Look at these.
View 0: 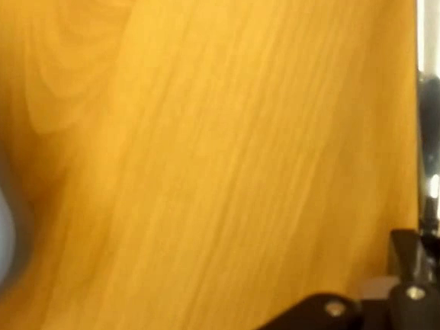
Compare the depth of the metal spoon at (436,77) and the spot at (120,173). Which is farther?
the spot at (120,173)
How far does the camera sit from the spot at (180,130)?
approximately 7.8 inches
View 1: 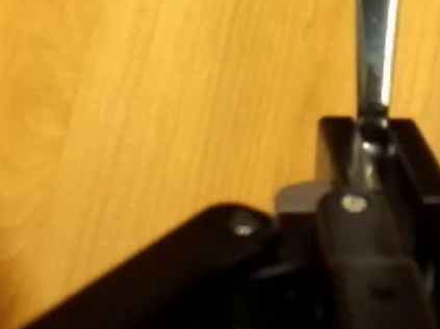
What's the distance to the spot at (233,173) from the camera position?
approximately 10.6 inches
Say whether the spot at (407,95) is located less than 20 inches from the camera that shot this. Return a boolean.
true
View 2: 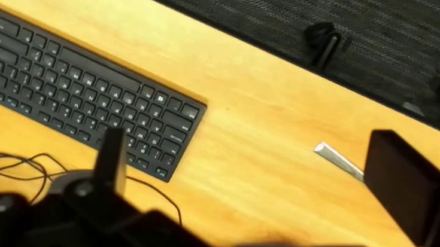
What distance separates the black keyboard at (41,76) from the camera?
approximately 22.6 inches
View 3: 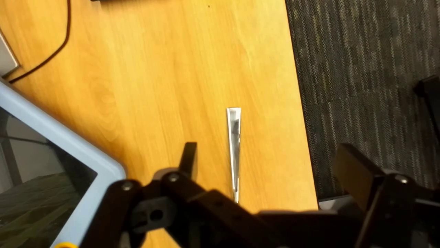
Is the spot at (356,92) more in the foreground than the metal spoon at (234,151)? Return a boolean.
false
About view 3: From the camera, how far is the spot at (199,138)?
approximately 12.7 inches
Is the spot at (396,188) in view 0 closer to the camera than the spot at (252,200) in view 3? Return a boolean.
true
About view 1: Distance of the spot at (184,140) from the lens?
approximately 10.7 inches
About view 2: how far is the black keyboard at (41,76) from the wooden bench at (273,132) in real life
approximately 12.6 inches
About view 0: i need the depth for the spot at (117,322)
approximately 7.8 inches
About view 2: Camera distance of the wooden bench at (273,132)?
approximately 22.8 inches
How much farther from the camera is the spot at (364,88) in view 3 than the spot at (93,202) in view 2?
36.7 inches
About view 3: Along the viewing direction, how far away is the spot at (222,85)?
approximately 12.3 inches
